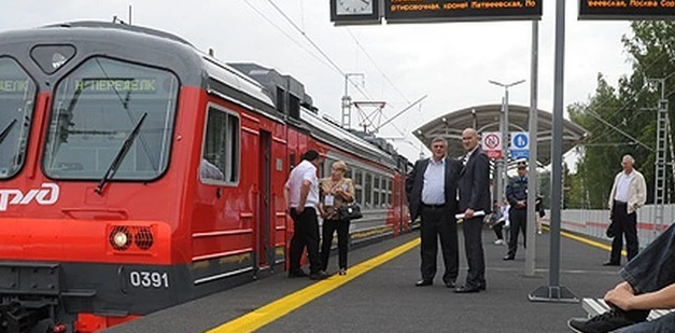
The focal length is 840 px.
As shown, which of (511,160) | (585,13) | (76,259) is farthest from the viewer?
(511,160)

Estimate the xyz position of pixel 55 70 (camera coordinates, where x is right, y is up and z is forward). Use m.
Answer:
(-2.43, 0.83, 7.29)

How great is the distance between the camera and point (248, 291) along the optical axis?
8.65 meters

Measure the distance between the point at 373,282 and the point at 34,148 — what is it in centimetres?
440

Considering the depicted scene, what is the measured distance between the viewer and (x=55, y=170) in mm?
7128

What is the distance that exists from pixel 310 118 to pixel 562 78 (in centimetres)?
497

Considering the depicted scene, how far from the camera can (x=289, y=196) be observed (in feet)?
34.6

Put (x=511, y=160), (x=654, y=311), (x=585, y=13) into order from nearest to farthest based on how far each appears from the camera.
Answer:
(x=654, y=311) < (x=585, y=13) < (x=511, y=160)

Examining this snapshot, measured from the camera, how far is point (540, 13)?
9.29 meters

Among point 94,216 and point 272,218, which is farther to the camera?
point 272,218

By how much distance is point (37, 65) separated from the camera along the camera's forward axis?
7.33m

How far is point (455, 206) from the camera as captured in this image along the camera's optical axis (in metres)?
9.30

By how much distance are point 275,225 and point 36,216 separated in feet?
12.3

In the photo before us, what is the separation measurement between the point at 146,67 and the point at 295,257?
3.78 m

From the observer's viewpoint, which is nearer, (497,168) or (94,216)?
(94,216)

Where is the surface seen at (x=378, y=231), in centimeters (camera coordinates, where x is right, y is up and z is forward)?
(104, -163, 2110)

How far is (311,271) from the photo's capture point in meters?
10.1

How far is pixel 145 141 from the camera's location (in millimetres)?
7107

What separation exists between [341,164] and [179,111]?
3870 millimetres

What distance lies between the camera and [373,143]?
2220 centimetres

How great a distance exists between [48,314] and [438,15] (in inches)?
218

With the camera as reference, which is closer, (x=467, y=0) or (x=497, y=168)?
(x=467, y=0)

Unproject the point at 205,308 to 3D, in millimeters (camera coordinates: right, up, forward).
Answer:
(-1143, -1228, 7268)
